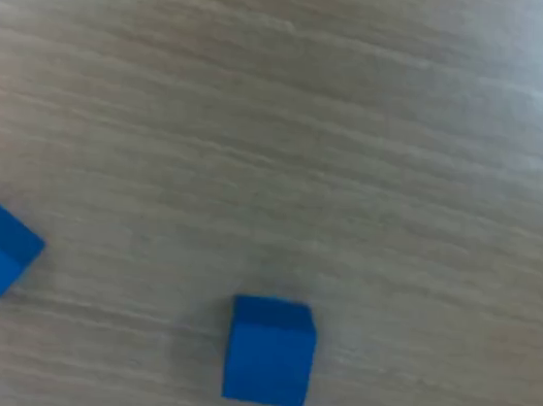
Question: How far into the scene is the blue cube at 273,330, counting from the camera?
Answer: 18.9 cm

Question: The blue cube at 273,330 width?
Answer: 2.6 cm

